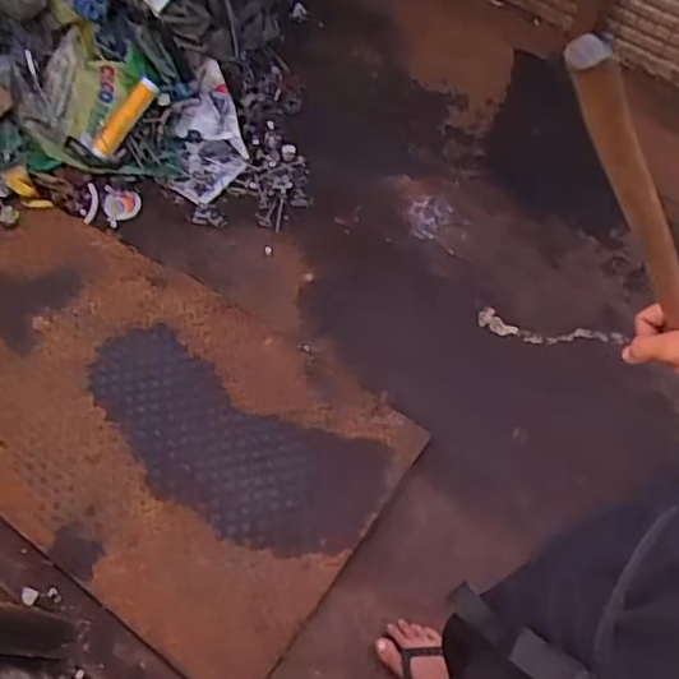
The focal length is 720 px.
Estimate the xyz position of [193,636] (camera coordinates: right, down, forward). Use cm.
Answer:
(-25.1, 51.0, 123.0)

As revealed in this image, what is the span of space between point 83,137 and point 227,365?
54.3 cm

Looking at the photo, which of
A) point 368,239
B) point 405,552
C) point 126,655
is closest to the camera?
point 126,655

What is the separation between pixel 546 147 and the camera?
1.684 metres

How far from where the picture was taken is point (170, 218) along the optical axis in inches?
59.60

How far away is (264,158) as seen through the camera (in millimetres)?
1585

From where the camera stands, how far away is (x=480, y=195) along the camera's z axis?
5.493 feet

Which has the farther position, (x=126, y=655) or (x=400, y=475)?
(x=400, y=475)

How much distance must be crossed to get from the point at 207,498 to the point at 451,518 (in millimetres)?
468

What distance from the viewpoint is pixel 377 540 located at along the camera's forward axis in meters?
1.331

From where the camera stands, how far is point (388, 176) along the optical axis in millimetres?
1626

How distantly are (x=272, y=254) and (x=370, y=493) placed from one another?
541mm

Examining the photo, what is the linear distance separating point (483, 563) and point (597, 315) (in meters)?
0.615

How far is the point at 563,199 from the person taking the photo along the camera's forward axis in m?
1.713

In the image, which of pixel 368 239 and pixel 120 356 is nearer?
pixel 120 356

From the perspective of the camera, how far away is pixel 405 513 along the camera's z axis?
1.371 m

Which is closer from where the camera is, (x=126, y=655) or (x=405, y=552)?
(x=126, y=655)

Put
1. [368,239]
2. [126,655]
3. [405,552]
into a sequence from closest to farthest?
[126,655] → [405,552] → [368,239]

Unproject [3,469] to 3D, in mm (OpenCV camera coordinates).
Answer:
(-608, 234, 1296)

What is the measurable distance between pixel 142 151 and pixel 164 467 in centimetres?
66.0

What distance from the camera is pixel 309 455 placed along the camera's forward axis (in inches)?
53.70

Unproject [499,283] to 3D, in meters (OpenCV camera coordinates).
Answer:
(0.355, -0.123, 1.589)

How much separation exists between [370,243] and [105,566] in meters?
0.830
